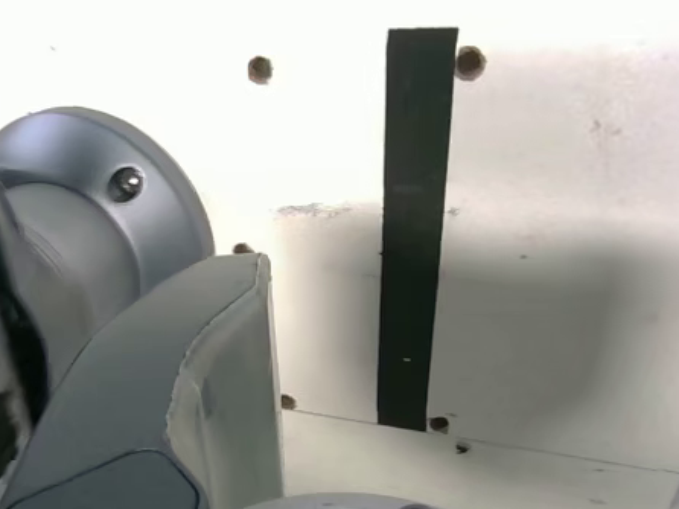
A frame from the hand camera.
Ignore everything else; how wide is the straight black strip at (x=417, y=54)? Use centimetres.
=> The straight black strip at (x=417, y=54): about 2 centimetres.
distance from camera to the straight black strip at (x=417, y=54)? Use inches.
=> Roughly 7 inches from the viewpoint.
